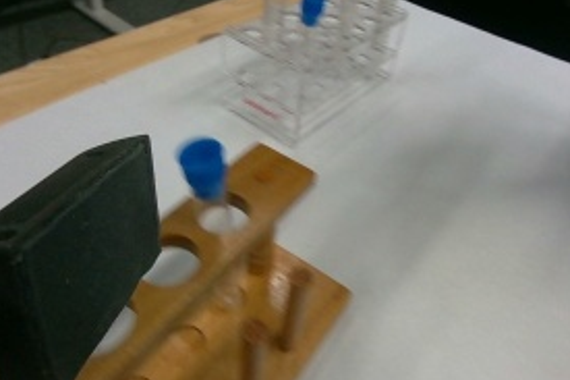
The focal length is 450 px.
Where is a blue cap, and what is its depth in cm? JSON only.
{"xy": [202, 154], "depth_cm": 16.0}
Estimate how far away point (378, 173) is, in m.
0.346
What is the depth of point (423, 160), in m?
0.365
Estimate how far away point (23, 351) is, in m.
0.058
